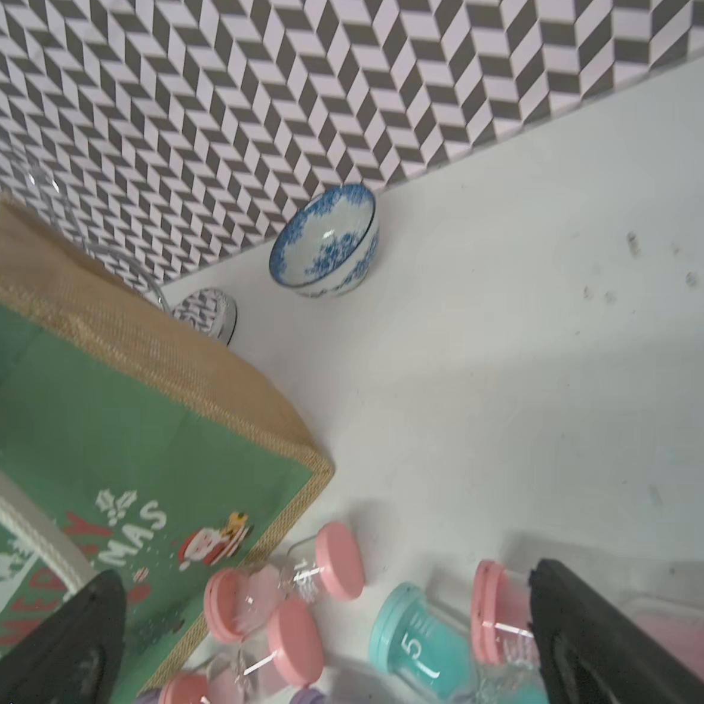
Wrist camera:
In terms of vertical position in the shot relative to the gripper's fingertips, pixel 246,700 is further down.
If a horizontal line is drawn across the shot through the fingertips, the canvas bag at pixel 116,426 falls above it.
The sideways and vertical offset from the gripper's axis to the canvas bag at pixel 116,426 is 10 cm to the left and 4 cm down.
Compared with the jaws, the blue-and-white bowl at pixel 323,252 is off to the right.
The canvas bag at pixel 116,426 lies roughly 16 cm from the fingertips.
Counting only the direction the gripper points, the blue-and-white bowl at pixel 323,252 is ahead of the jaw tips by 40 cm.
